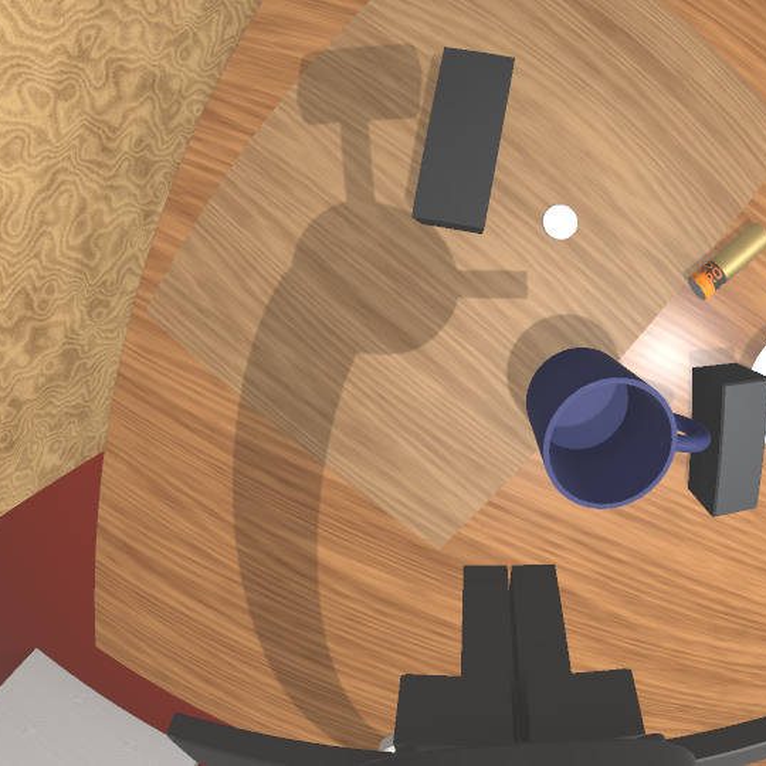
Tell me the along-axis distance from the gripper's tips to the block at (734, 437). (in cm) 15.0 centimeters along the approach axis.
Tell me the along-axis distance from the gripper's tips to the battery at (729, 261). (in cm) 20.3 centimeters along the approach axis.
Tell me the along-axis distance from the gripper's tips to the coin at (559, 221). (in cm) 22.3 centimeters along the approach axis.
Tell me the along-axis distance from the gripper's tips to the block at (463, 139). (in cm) 18.2 centimeters along the approach axis.
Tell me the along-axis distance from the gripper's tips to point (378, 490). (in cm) 18.4 centimeters along the approach axis.
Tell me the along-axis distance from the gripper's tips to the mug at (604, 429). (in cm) 19.0 centimeters along the approach axis.
